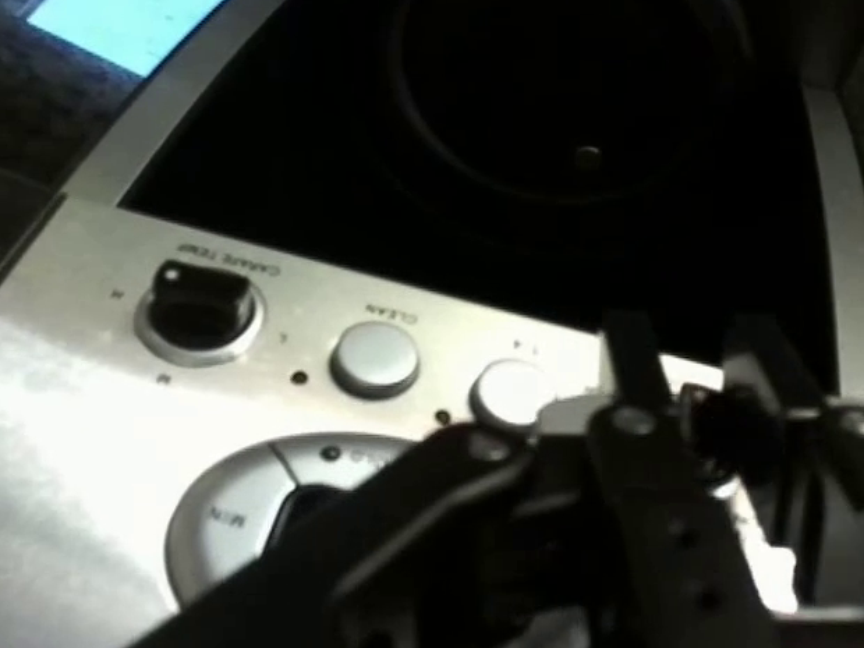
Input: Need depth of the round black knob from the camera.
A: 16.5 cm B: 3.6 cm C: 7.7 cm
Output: A
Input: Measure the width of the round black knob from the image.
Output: 1.9 cm
